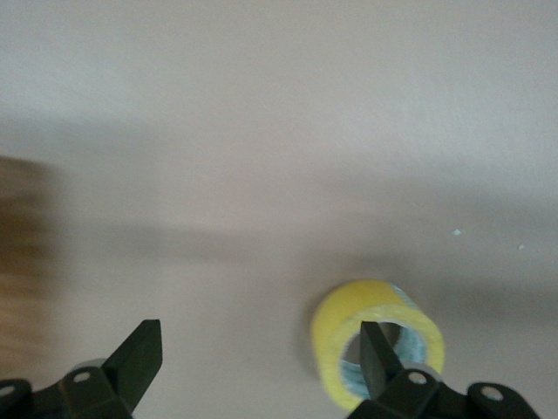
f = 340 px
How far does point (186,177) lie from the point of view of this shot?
About 11.1in.
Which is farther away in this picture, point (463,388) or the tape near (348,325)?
Point (463,388) is more distant.
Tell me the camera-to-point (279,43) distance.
Its depth is about 10.4in.
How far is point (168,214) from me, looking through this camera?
11.3in.
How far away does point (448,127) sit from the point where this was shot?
The depth is 11.3in.
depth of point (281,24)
Its depth is about 10.2in.
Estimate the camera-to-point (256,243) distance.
Roughly 11.8in from the viewpoint.
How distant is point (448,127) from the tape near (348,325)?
It comes to 7.3in.
